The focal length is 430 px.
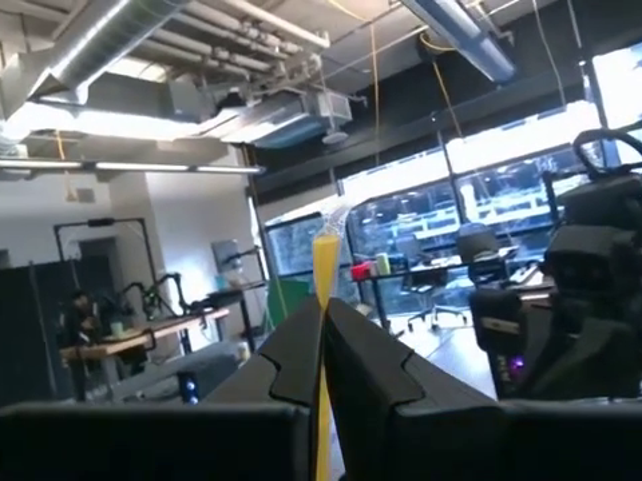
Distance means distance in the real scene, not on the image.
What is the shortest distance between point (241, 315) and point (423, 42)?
3380 mm

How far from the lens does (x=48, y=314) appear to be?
418.2cm

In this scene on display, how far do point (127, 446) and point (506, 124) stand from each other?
4.565 m

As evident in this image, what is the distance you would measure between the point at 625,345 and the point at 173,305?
13.099 feet

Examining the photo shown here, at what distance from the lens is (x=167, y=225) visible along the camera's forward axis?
4.858 meters

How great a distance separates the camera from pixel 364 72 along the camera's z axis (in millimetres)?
4535

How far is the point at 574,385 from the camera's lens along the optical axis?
1.050 ft

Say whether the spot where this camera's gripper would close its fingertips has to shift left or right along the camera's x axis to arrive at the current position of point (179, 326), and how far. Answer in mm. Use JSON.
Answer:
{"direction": "left", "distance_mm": 1135}

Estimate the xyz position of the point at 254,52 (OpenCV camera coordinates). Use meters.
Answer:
(-0.587, -1.645, 3.760)

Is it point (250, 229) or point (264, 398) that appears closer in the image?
point (264, 398)

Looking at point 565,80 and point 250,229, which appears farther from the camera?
point 250,229

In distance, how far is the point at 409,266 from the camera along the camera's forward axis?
4395 mm

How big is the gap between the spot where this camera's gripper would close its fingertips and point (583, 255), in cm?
29.7

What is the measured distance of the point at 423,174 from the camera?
4.560 meters

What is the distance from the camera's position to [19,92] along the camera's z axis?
9.576 ft

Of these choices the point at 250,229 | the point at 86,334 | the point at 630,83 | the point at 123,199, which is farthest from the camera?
the point at 250,229

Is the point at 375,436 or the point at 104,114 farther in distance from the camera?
the point at 104,114

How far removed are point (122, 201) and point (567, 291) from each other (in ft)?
16.972

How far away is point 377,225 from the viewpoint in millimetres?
4812

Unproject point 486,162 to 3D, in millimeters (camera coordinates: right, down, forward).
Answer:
(1552, -741, 4251)

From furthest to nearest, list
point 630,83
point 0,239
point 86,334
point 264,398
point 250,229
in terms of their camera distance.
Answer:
point 250,229
point 0,239
point 630,83
point 86,334
point 264,398

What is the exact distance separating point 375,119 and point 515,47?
1441 mm

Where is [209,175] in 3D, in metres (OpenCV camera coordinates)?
(-1.430, -0.825, 5.421)

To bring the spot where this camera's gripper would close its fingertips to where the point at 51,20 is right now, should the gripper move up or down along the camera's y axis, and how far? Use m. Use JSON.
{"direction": "up", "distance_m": 1.537}

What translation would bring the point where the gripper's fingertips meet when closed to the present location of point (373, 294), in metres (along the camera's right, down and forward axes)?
(0.537, 0.546, 4.477)

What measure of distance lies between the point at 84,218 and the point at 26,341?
1469mm

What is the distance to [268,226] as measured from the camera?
216.48 inches
